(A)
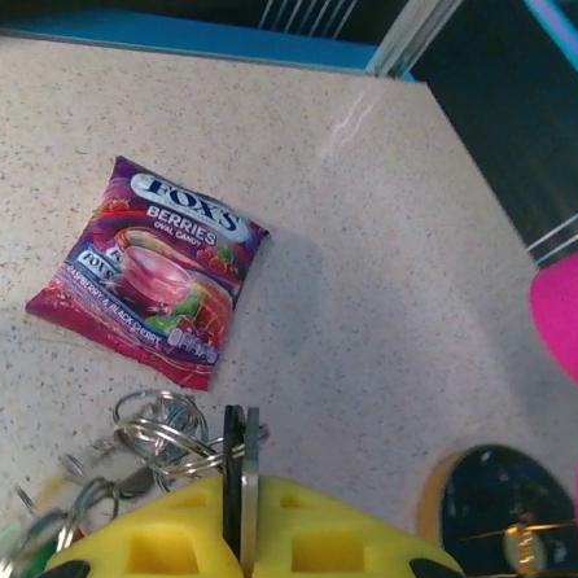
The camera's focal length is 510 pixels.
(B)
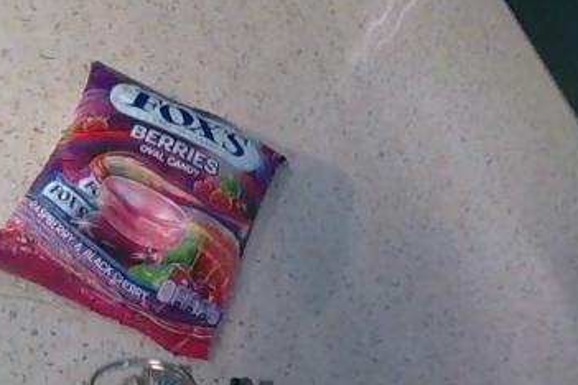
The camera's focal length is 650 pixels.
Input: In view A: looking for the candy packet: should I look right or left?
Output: left
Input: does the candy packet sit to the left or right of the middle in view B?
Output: left
